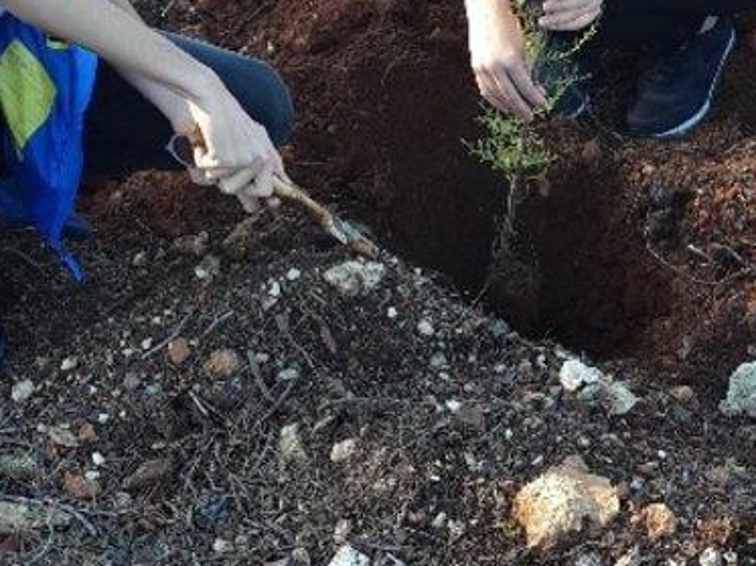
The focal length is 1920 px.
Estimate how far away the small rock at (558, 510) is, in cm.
266.4
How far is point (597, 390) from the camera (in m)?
2.88
